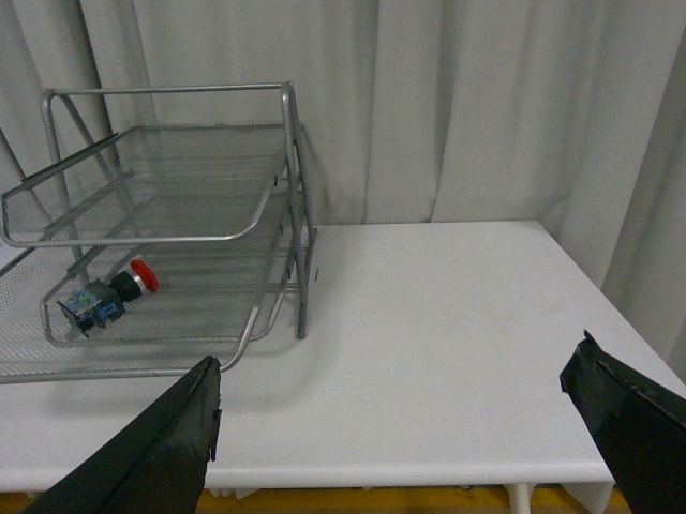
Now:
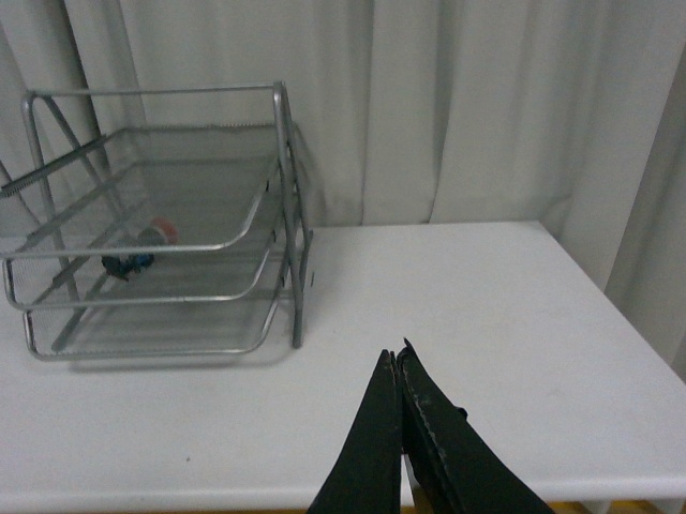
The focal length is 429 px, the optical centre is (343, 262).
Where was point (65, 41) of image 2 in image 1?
[81, 42]
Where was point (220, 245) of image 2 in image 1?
[230, 236]
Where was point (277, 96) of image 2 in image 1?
[285, 96]
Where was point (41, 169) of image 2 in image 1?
[57, 164]
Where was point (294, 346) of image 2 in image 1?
[299, 337]
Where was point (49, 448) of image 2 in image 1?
[66, 429]
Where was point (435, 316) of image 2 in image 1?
[436, 309]
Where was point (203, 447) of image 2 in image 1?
hidden
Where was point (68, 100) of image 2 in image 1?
[83, 98]
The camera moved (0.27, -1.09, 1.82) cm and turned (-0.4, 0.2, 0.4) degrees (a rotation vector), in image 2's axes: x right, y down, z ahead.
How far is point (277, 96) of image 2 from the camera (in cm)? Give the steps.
In image 1: (285, 96)
Lens distortion: small
Corrected for the turn = (285, 96) rotated by (0.4, -0.2, -0.4) degrees = (282, 93)
Disparity in x = 282 - 277 = 5 px, too small to triangulate
Depth: about 43.9 cm
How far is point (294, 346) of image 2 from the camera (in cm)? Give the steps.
In image 1: (299, 337)
Lens distortion: small
Corrected for the turn = (299, 337) rotated by (0.4, -0.2, -0.4) degrees = (298, 334)
Disparity in y = 334 - 346 = -12 px
Pixels from centre = 334 - 262 = 72 px
Depth = (focal length * move down - pixels from centre * move ahead) / disparity = (429 * (-1.09) - 72 * 1.82) / (-12) = (-467.61 - 131.04) / (-12) = -598.65 / (-12) = 49.9 cm
